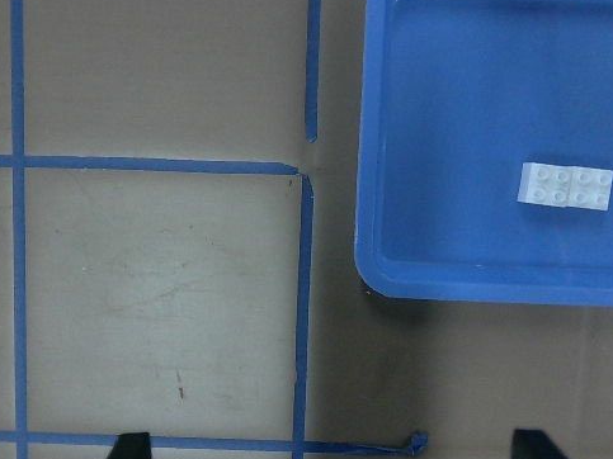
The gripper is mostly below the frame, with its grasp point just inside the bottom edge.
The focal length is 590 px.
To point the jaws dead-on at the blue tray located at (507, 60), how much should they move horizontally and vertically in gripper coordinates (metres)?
right: 0.163 metres / up: 0.158 metres
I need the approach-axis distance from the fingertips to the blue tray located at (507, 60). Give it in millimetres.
approximately 330 millimetres
